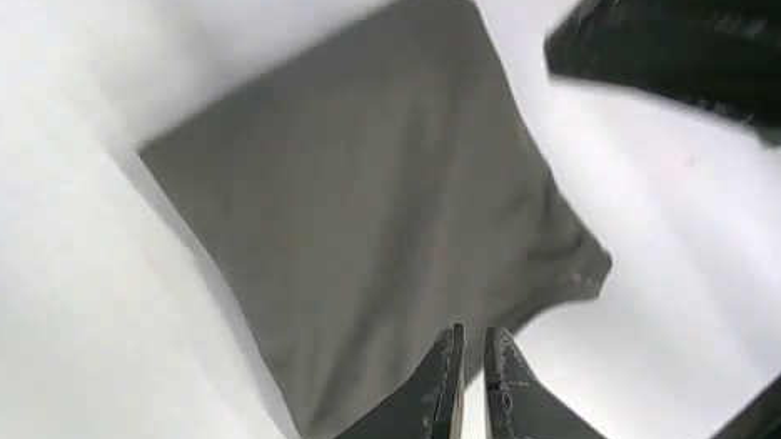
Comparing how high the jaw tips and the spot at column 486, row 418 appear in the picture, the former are higher.
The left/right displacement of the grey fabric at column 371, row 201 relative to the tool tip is 0.052 m to the left.
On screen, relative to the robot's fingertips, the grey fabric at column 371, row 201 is higher.
